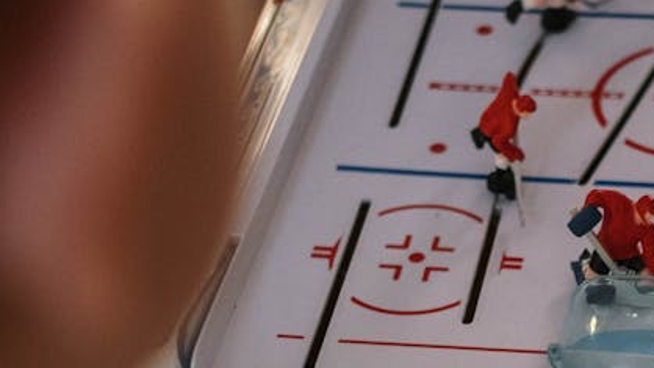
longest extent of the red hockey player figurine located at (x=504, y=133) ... 7 centimeters
